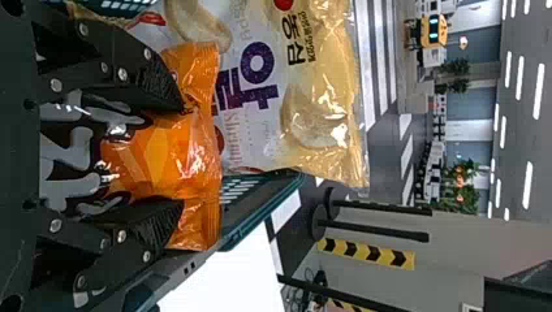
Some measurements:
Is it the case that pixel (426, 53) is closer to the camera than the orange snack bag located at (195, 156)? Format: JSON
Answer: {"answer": false}
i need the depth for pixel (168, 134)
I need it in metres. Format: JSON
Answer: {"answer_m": 0.200}
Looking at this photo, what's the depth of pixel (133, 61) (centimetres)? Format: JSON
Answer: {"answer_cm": 16.5}
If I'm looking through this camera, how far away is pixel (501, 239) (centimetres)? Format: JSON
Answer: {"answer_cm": 214.0}
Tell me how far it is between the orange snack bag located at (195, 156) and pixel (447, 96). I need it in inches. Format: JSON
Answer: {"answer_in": 427.1}
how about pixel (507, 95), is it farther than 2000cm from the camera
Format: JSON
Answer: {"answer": false}
